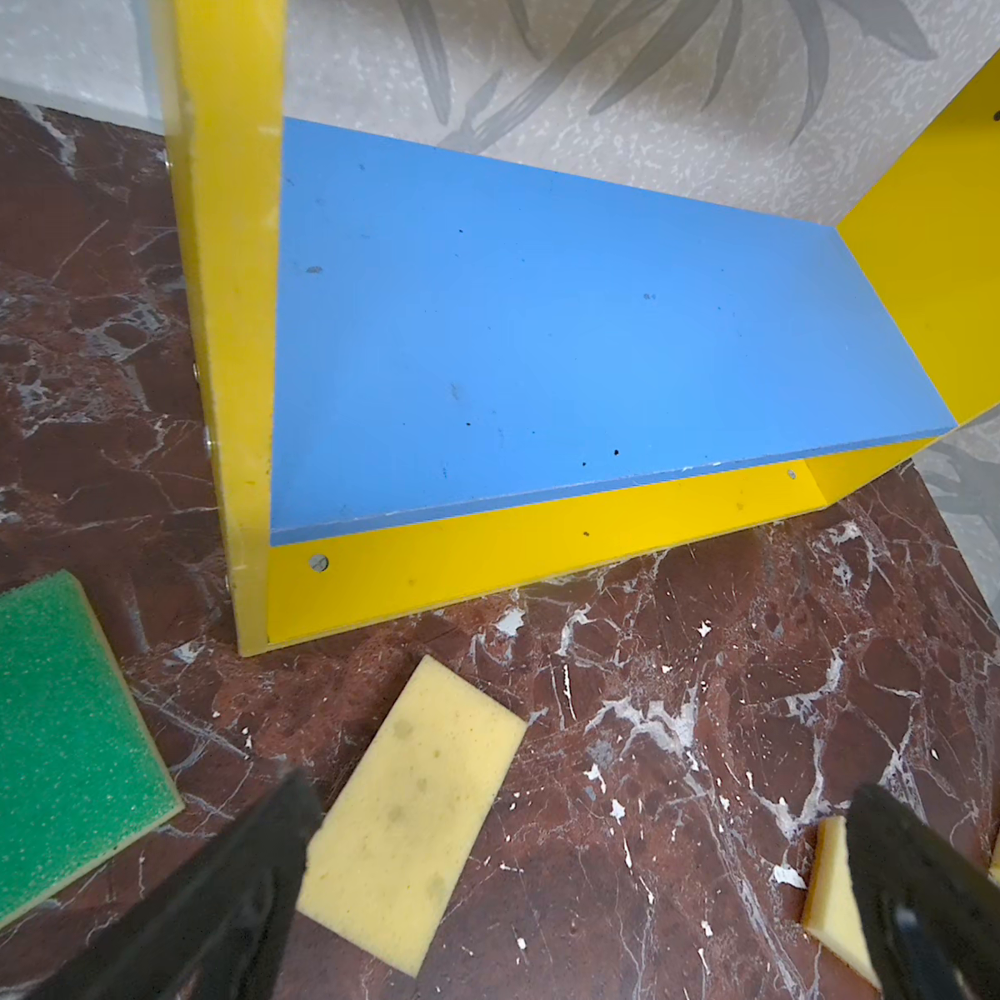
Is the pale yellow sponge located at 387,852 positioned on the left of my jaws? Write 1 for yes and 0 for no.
1

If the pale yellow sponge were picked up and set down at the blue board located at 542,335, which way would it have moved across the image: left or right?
right

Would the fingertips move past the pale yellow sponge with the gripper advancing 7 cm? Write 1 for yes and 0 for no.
0

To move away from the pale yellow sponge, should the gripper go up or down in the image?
up

